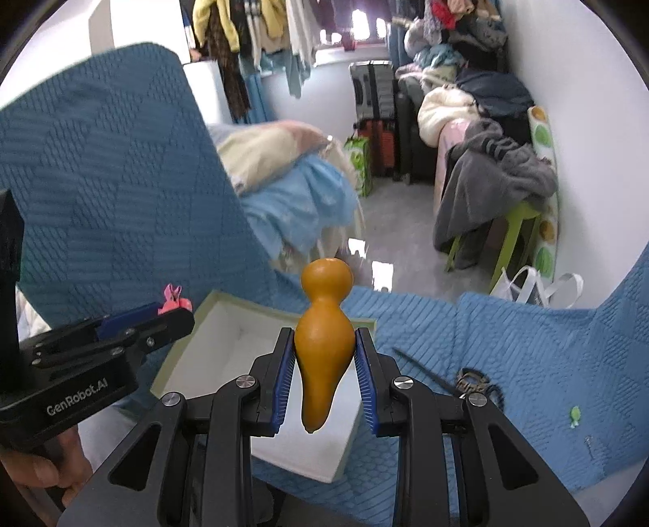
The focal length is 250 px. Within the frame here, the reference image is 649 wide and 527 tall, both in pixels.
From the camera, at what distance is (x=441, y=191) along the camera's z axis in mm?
1053

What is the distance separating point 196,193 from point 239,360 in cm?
26.9

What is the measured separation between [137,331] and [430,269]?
105.4 centimetres

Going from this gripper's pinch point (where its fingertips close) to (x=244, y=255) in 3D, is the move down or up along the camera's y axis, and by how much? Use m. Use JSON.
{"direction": "up", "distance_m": 0.063}

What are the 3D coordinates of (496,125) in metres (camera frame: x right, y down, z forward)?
(0.602, -0.501, 0.590)

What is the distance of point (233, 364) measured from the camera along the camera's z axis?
369 mm

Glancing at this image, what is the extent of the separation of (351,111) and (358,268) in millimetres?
1588

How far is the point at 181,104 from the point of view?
253 mm

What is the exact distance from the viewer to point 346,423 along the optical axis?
0.911 feet

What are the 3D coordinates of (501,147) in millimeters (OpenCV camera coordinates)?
(530, -364, 527)

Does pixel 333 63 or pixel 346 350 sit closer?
pixel 346 350

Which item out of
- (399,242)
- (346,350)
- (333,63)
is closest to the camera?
(346,350)

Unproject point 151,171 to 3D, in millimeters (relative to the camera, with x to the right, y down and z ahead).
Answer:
(-220, -127, 246)

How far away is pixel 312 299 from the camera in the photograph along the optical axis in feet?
0.41

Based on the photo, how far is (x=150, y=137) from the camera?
231mm

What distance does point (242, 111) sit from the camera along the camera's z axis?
1.42 metres

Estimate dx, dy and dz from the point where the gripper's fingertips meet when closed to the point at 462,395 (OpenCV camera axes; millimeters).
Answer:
(180, 125, 127)

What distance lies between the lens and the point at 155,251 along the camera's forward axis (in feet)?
0.87

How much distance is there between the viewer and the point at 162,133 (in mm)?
245

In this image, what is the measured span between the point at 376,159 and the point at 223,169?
4.769ft

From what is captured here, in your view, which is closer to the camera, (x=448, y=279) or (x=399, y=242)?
(x=448, y=279)

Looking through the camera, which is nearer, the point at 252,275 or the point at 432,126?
the point at 252,275

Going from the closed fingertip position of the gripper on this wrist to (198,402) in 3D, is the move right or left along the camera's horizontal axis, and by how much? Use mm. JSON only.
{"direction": "left", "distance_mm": 44}

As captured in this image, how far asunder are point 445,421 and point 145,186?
355 mm

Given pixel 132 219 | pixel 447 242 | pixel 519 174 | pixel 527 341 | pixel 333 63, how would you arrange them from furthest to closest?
1. pixel 333 63
2. pixel 447 242
3. pixel 519 174
4. pixel 527 341
5. pixel 132 219

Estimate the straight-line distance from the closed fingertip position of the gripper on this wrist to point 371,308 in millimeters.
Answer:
292

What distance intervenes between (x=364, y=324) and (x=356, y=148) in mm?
1270
